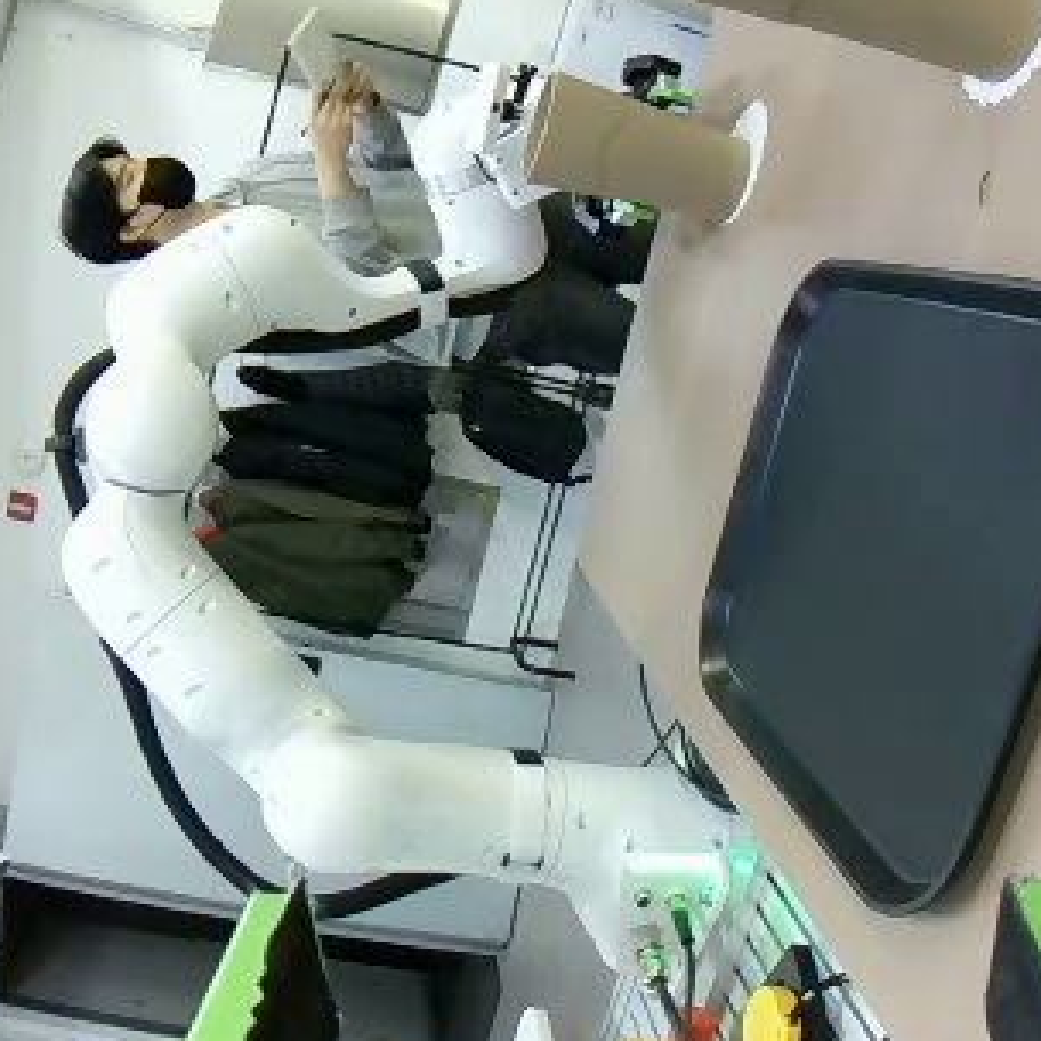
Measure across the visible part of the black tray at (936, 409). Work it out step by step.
Actual span ≈ 26.4 cm
Edges: (820, 840), (974, 279)
Span in pixels = √((974 - 820)² + (840 - 279)²) = 582 px
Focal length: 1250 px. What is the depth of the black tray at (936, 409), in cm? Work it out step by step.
Depth = focal length · actual span / span in pixels = 1250 · 26.4 / 582 = 56.7 cm
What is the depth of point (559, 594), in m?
4.757
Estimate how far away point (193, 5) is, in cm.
376.1
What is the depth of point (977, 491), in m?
0.511
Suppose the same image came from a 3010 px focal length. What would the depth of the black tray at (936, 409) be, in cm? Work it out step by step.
Depth = focal length · actual span / span in pixels = 3010 · 26.4 / 582 = 136.5 cm
